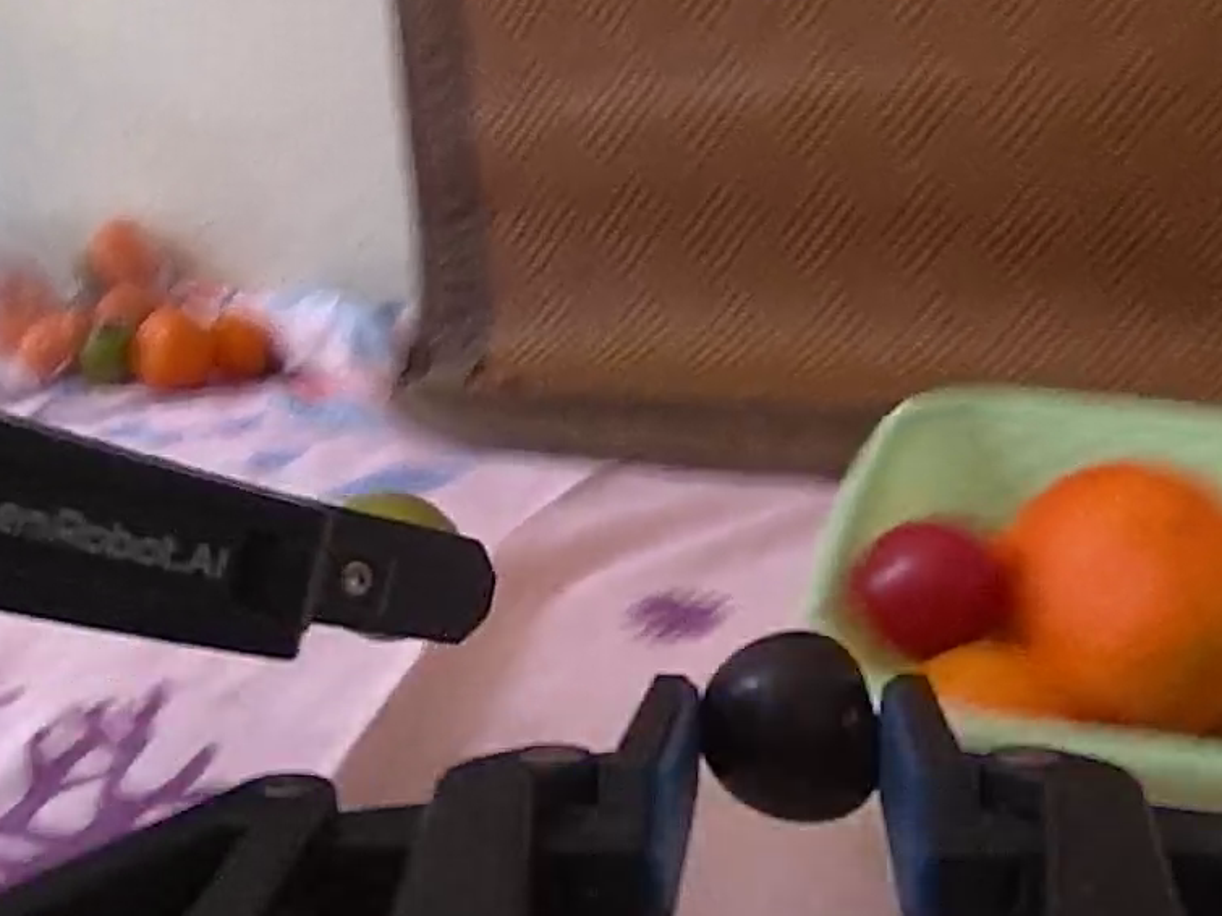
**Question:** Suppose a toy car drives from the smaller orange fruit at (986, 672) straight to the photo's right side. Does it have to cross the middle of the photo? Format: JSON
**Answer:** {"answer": "no"}

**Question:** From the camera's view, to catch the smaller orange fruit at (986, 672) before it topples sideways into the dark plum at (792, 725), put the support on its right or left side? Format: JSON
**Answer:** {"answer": "left"}

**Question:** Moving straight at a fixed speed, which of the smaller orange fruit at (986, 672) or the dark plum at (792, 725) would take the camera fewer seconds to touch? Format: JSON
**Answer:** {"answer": "the dark plum"}

